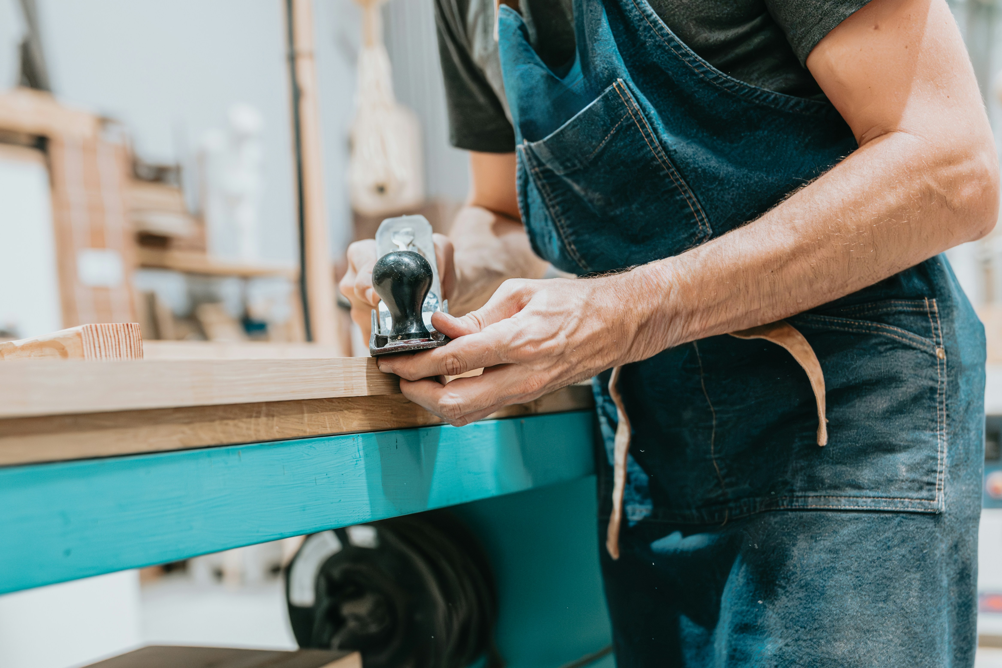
the hand plane width, estimated (centimetres)	5.8
lens-to-hand plane distance (centimetres)	84.2
